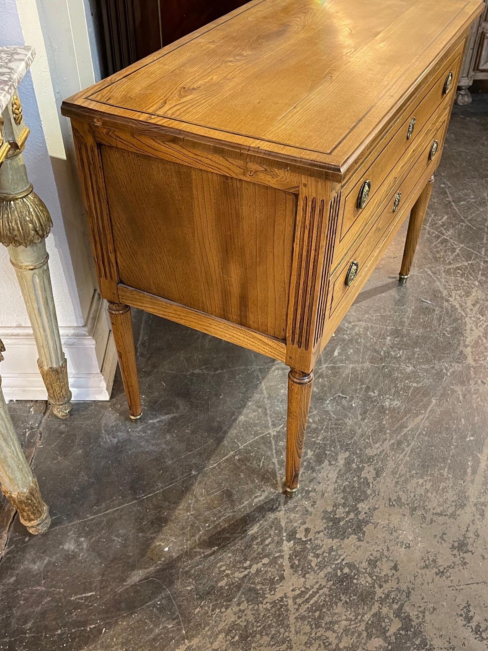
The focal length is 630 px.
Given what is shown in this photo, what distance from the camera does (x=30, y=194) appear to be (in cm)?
131

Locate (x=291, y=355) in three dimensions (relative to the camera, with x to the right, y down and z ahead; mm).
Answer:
(96, 60, 1271)

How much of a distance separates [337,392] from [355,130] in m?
0.90

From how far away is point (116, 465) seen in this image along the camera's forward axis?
1.60 meters

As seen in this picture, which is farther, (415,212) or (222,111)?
(415,212)

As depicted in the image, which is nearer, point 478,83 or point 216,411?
point 216,411

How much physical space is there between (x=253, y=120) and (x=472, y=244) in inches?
60.4

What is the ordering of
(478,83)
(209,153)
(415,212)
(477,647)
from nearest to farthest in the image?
(209,153)
(477,647)
(415,212)
(478,83)

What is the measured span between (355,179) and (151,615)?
3.16 feet

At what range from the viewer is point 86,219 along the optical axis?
1571mm

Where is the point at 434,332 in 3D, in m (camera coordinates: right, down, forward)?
(0.61, 0.02, 2.03)

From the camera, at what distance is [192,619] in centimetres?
131

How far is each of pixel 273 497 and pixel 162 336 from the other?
2.22 ft

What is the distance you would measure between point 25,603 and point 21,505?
0.20m

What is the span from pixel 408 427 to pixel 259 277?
753mm

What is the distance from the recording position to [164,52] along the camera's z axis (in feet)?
4.55

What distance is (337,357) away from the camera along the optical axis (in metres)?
1.93

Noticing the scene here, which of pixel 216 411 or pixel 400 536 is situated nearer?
pixel 400 536

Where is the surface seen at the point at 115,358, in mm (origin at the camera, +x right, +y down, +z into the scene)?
(-382, 98, 1861)

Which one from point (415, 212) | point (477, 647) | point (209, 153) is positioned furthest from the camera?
point (415, 212)

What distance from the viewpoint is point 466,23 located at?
1586 mm

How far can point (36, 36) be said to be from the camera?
1.25 m

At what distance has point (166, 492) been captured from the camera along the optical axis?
154 cm
